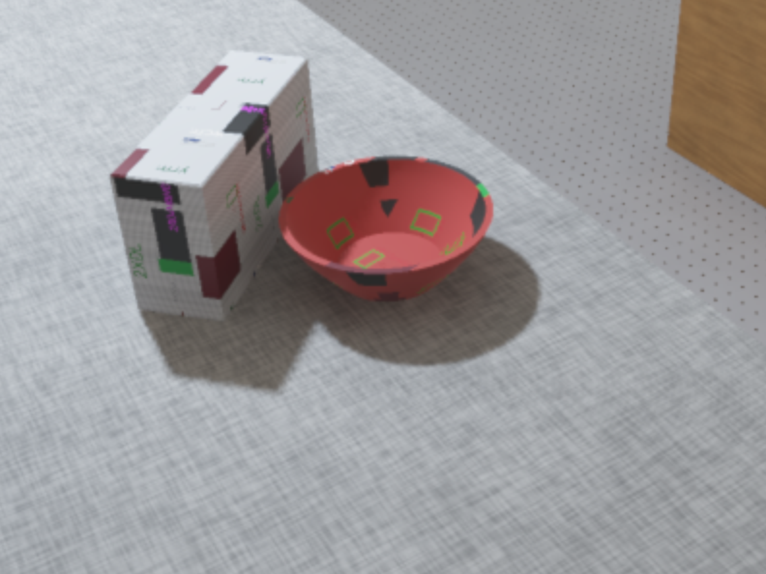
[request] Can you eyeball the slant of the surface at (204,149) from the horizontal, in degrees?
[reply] 0
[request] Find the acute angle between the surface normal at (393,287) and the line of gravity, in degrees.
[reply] 55
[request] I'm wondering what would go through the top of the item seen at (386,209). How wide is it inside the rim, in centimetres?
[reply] 8.1
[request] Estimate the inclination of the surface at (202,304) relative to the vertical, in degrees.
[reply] 0
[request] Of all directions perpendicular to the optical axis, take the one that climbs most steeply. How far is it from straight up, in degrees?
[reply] 37
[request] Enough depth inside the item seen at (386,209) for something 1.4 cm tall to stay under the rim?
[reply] yes
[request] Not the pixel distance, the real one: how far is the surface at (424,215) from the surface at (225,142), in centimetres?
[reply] 9.6
